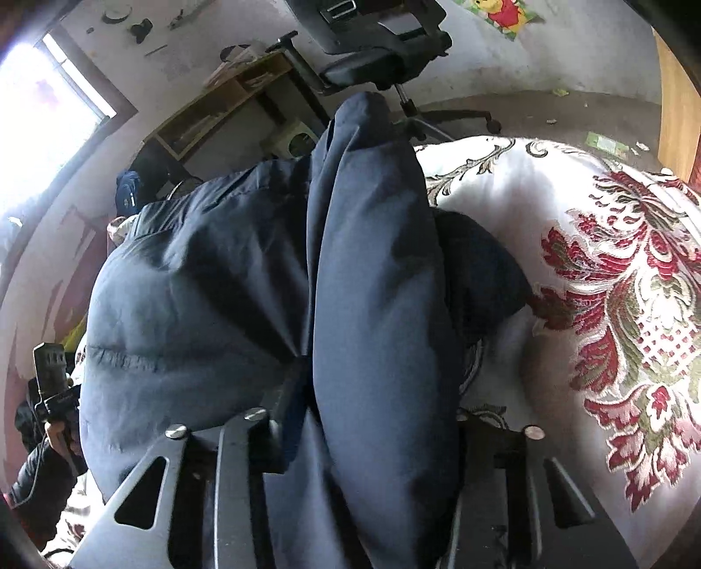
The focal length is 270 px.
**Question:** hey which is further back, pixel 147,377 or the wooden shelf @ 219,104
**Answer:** the wooden shelf @ 219,104

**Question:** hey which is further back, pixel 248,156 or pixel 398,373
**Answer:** pixel 248,156

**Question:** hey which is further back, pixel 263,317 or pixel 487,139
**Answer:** pixel 487,139

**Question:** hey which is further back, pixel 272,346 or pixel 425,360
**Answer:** pixel 272,346

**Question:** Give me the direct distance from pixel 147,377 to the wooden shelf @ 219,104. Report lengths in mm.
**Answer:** around 1176 millimetres

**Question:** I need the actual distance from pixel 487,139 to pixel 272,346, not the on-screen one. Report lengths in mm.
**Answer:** around 241 millimetres

